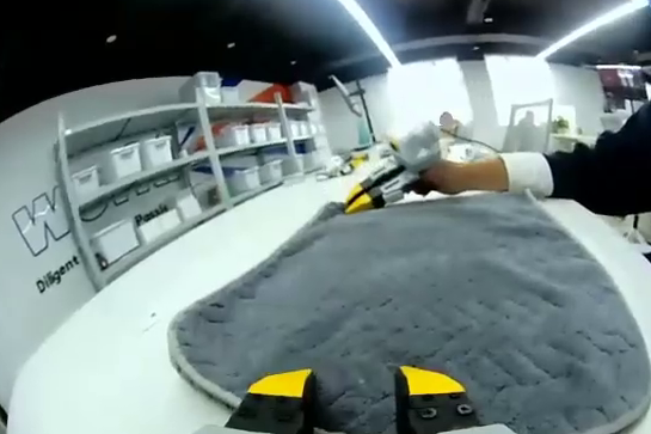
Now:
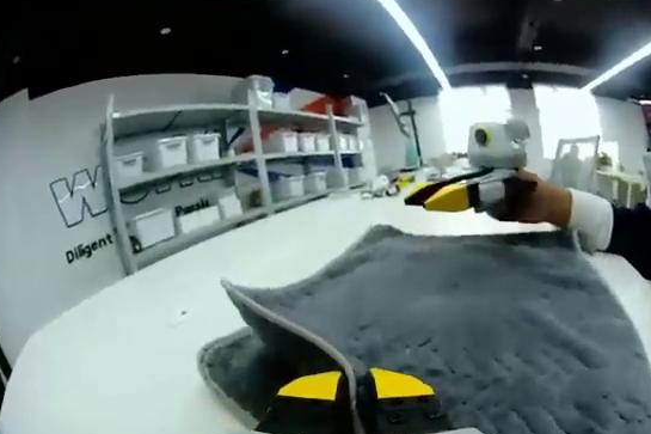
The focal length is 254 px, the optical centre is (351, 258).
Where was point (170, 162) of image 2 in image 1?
[124, 171]
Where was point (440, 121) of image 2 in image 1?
[390, 98]
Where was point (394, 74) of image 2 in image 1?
[342, 57]
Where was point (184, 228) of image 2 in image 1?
[146, 237]
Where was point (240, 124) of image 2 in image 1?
[191, 124]
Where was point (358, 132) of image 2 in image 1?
[309, 116]
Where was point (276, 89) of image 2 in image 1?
[224, 83]
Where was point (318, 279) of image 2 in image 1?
[274, 260]
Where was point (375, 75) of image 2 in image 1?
[323, 59]
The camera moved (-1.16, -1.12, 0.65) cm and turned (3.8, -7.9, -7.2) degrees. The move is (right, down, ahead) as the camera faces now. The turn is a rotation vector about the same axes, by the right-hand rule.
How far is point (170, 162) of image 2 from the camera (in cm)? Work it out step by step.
In image 1: (124, 171)
Lens distortion: too large to triangulate
Depth by eye ≈ 149.7 cm
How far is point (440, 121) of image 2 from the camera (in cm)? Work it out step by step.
In image 1: (390, 98)
Lens distortion: too large to triangulate
Depth by eye ≈ 511.1 cm
